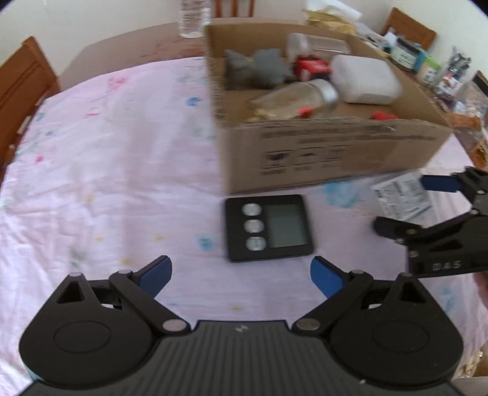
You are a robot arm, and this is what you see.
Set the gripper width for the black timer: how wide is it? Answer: Approximately 64 millimeters.
